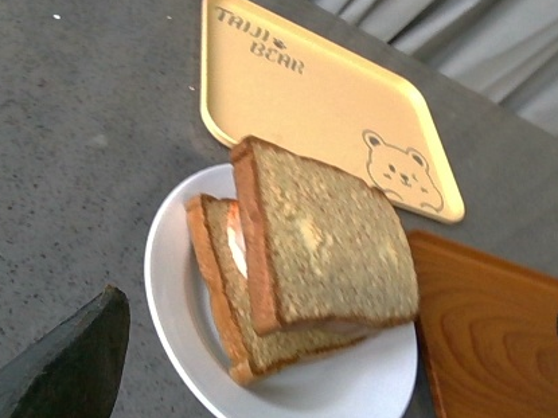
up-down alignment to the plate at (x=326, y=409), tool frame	down by 198 mm
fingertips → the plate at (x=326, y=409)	238 mm
